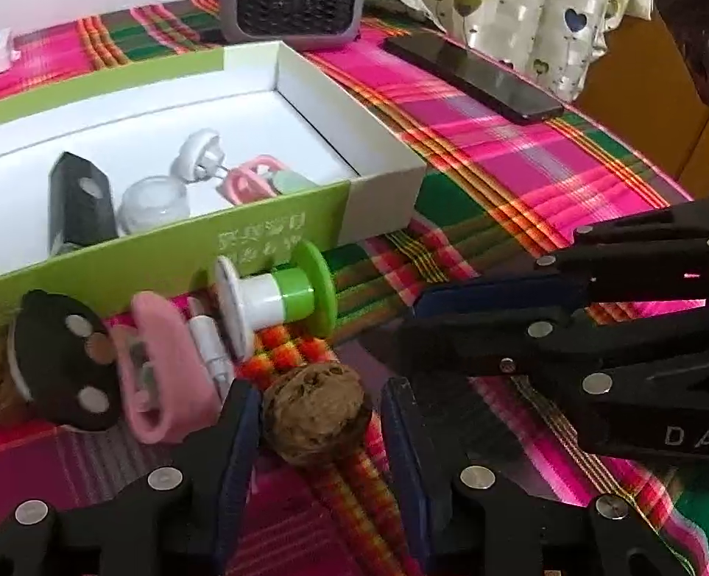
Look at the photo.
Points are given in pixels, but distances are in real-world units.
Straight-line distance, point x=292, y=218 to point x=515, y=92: 27.2cm.
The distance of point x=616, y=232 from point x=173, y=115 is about 23.6cm.
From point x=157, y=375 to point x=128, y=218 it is 7.8cm.
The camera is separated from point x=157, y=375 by 11.3cm.
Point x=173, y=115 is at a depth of 23.8cm.
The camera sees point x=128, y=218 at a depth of 16.0cm.
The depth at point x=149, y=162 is 20.7cm.
